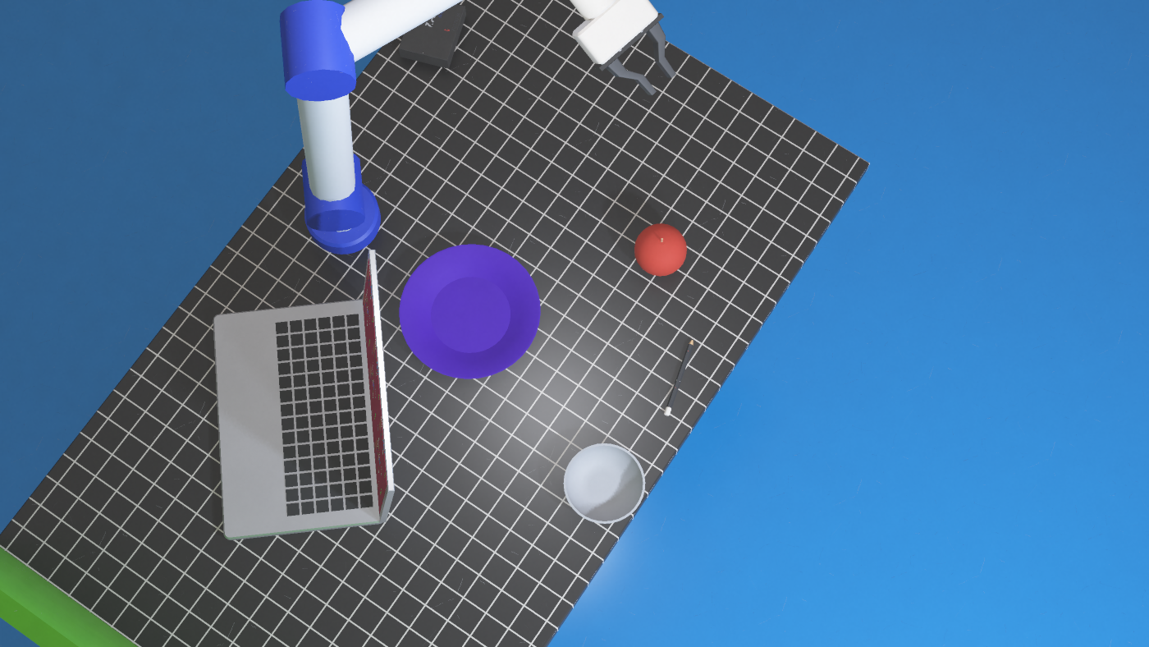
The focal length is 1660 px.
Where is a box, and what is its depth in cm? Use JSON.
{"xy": [435, 38], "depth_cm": 232.4}
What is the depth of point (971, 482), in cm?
284.2
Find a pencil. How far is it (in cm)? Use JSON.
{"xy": [679, 378], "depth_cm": 219.6}
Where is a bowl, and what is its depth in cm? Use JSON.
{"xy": [604, 483], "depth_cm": 215.8}
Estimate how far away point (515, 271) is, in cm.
223.1
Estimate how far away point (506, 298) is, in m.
2.233
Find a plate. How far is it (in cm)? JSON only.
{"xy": [469, 311], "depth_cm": 222.8}
